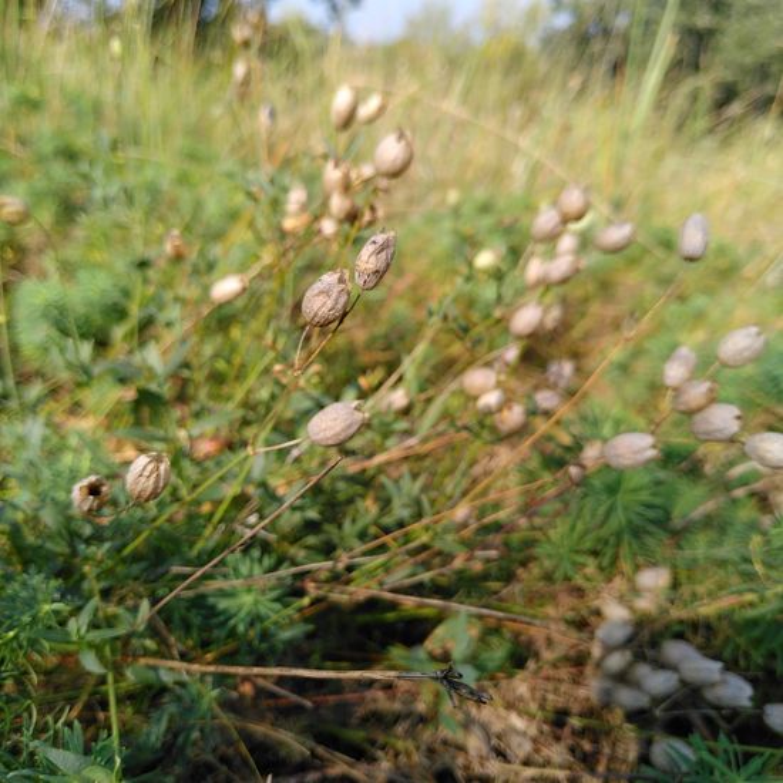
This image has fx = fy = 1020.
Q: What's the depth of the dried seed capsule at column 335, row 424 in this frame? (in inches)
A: It's roughly 9.3 inches from the lens.
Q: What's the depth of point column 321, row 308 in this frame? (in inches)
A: It's roughly 8.7 inches from the lens.
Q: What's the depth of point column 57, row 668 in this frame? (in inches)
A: It's roughly 11.4 inches from the lens.
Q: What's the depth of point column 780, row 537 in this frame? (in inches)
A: It's roughly 11.9 inches from the lens.
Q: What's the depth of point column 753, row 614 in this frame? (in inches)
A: It's roughly 12.2 inches from the lens.
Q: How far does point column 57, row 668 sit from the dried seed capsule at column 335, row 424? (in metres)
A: About 0.120 metres, straight-line.
